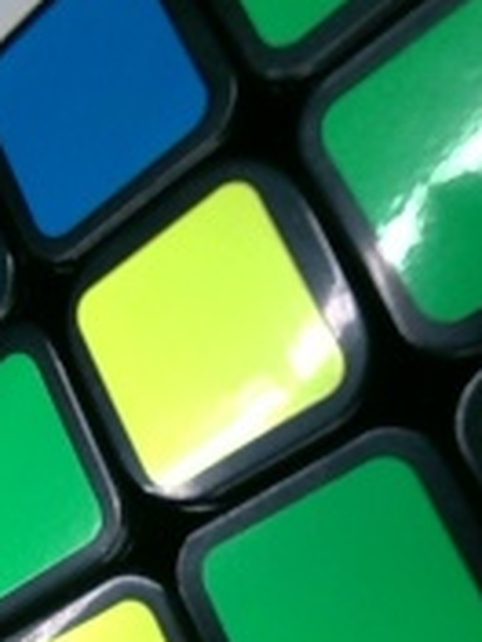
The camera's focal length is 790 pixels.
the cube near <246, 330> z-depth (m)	0.067
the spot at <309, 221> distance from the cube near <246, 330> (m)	0.010
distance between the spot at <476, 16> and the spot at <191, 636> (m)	0.054
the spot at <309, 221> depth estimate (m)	0.067
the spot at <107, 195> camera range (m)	0.075
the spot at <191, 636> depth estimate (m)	0.066
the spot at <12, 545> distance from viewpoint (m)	0.074
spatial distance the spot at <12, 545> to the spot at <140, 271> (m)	0.029
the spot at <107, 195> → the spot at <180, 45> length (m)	0.014
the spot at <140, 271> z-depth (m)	0.072
